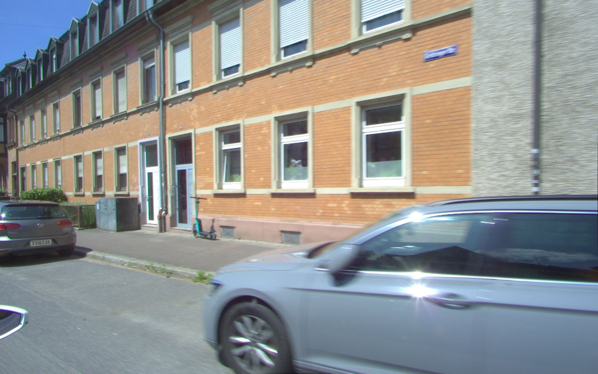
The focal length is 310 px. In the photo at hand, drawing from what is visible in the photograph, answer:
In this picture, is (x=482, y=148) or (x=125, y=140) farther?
(x=125, y=140)

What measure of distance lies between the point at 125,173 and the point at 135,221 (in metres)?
2.62

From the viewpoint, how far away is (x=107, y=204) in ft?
39.6

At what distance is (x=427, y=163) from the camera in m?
6.14

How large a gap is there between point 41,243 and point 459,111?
952 centimetres

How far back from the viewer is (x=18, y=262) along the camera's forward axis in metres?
7.36

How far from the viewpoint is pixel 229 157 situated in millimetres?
10174

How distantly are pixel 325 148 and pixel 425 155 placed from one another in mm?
2329

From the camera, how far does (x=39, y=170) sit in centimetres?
2042

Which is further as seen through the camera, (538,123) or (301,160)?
(301,160)

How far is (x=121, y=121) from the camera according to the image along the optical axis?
43.8 feet

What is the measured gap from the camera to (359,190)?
6.89 meters

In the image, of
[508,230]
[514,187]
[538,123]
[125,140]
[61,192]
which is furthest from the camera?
[61,192]

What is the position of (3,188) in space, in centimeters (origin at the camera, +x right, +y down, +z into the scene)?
(-2597, -39, 2682)

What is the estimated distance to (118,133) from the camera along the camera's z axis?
13560 mm

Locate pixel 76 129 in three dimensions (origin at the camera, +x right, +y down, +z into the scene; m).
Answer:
(-11.95, -3.25, 16.37)

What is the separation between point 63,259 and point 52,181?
1451cm

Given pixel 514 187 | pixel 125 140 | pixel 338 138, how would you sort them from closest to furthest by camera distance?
pixel 514 187
pixel 338 138
pixel 125 140

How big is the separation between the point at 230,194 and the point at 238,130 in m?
1.89

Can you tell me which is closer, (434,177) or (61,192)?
(434,177)

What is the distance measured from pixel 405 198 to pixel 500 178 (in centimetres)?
170

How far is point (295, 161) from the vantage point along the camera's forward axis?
8.62 meters

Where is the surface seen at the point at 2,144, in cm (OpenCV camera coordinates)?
(-2386, -374, 2452)
